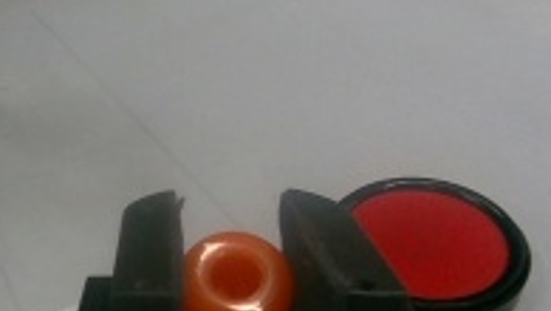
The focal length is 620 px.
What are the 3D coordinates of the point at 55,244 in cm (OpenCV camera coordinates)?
(-9.2, 3.7, 24.4)

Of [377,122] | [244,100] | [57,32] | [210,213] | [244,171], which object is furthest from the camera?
[57,32]

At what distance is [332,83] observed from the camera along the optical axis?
1.112ft

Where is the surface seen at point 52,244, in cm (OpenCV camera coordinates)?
(-9.3, 3.7, 24.4)

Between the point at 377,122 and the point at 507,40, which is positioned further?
the point at 507,40

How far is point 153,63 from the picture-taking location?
1.202ft

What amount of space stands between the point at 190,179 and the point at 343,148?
0.071 m

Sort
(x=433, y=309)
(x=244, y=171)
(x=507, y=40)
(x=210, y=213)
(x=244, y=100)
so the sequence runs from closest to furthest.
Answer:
(x=433, y=309) → (x=210, y=213) → (x=244, y=171) → (x=244, y=100) → (x=507, y=40)

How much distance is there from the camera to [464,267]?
0.705 feet

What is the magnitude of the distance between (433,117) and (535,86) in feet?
0.188

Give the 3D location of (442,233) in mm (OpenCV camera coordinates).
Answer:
(58, 28, 228)

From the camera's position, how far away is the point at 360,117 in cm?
31.2

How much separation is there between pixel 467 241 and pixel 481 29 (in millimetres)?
190

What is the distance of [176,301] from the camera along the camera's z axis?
6.6 centimetres

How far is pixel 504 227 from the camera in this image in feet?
0.750

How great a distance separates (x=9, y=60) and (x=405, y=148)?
0.250m

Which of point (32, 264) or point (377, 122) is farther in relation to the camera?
point (377, 122)

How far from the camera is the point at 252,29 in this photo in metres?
0.395

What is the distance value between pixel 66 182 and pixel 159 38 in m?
0.146

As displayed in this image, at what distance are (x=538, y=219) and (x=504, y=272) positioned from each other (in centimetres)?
4.8

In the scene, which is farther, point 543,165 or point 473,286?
point 543,165

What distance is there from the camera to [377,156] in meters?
0.285

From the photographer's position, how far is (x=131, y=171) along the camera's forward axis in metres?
0.283
